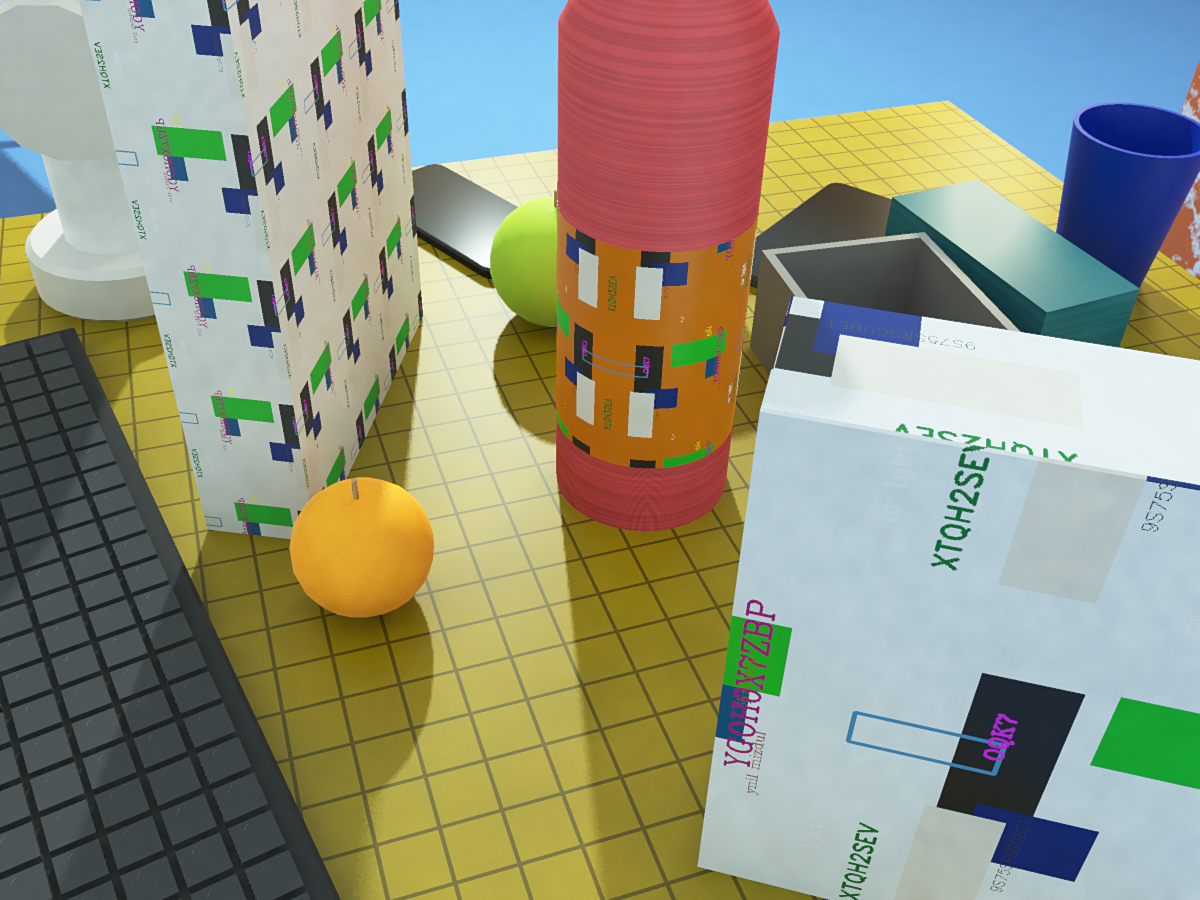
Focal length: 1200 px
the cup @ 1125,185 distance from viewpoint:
71.2 centimeters.
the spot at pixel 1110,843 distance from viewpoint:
37.8 centimeters.
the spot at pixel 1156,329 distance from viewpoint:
74.3 centimeters.
